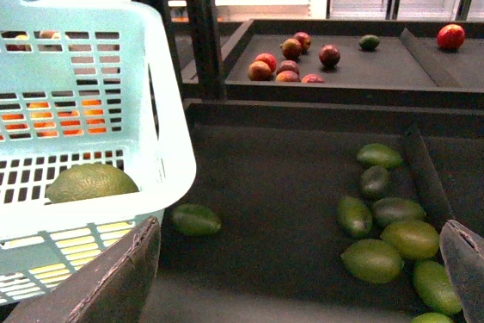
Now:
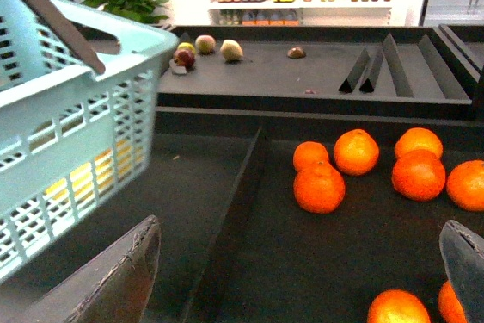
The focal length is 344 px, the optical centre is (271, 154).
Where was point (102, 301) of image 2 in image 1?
on the gripper
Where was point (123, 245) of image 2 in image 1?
on the gripper
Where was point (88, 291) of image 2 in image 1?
on the gripper
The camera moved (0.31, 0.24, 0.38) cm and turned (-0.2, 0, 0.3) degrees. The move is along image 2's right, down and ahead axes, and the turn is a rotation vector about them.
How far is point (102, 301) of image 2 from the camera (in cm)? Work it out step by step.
In image 1: it moves with the camera, so can't triangulate
Depth by eye: about 7.1 cm
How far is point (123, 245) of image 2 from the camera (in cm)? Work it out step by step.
In image 1: it moves with the camera, so can't triangulate
Depth by eye: about 8.2 cm
